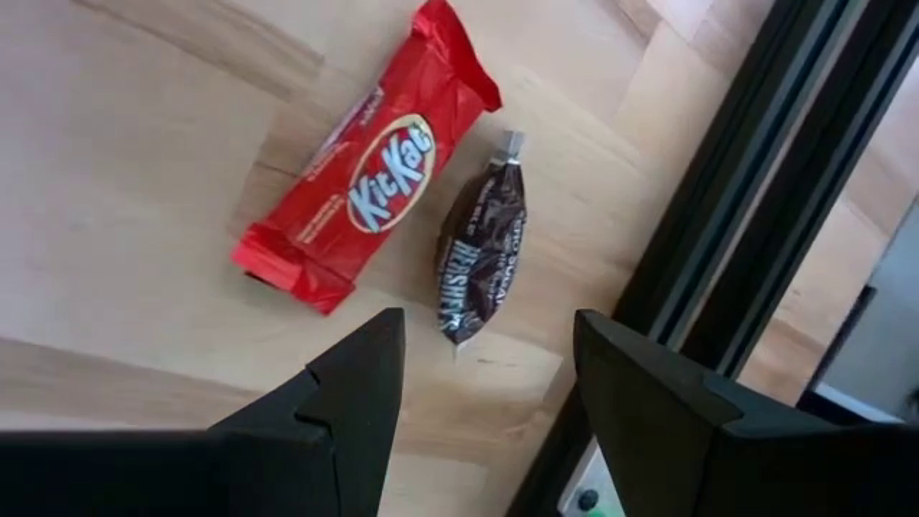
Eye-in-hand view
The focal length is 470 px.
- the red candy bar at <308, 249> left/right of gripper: left
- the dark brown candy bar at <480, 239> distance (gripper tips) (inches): 2.0
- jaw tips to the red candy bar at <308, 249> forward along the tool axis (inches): 1.3
